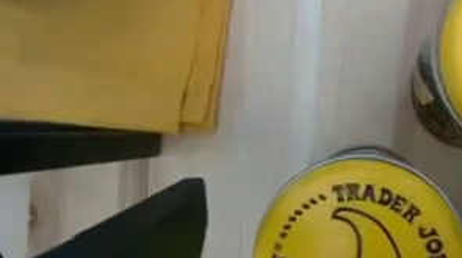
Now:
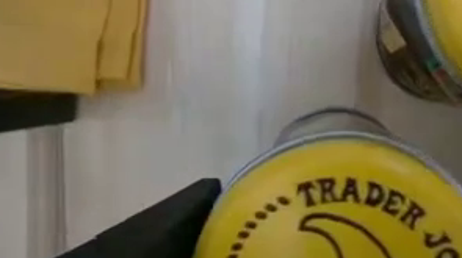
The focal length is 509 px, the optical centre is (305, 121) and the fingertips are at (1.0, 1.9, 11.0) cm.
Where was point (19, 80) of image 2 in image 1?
[118, 121]
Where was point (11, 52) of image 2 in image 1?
[114, 99]
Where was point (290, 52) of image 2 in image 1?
[338, 101]
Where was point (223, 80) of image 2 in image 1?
[281, 124]
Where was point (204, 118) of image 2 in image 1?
[263, 154]
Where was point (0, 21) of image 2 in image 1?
[107, 74]
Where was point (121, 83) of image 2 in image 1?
[198, 126]
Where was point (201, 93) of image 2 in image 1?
[262, 134]
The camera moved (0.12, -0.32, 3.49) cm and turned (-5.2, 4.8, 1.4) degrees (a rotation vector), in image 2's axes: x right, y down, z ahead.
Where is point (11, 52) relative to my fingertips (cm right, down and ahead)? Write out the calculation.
In image 1: (114, 99)
Lens distortion: small
Without the rotation = (114, 99) rotated by (5.2, -4.8, -1.4) degrees = (61, 56)
Shift in x = 61 - 11 = 50 px
Pixels from centre = 61 - 305 = -244 px
Depth = (focal length × move right - pixels from centre × move ahead) / shift = (509 × 0.12 - (-244) × 3.49) / 50 = (61.08 - (-851.56)) / 50 = 912.64 / 50 = 18.3 cm
Right of the camera = (x - centre x) × depth / focal length = (11 - 305) × 18.3 / 509 = -10.6 cm
Down from the camera = (y - centre y) × depth / focal length = (52 - 121) × 18.3 / 509 = -2.5 cm
From the fingertips = (right, down, depth) - fingertips = (-10.6, -2.5, 18.3) - (1.0, 1.9, 11.0) = (-11.6, -4.4, 7.3) cm
Between the fingers? no
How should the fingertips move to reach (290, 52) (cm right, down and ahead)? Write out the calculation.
In image 1: (338, 101)
Lens distortion: small
Without the rotation = (338, 101) rotated by (5.2, -4.8, -1.4) degrees = (294, 54)
Shift in x = 294 - 290 = 4 px, too small to triangulate
Estimated depth ≈ 18.1 cm
Right of the camera = (x - centre x) × depth / focal length = (290 - 305) × 18.1 / 509 = -0.5 cm
Down from the camera = (y - centre y) × depth / focal length = (52 - 121) × 18.1 / 509 = -2.5 cm
From the fingertips = (right, down, depth) - fingertips = (-0.5, -2.5, 18.1) - (1.0, 1.9, 11.0) = (-1.5, -4.4, 7.1) cm
Between the fingers? no
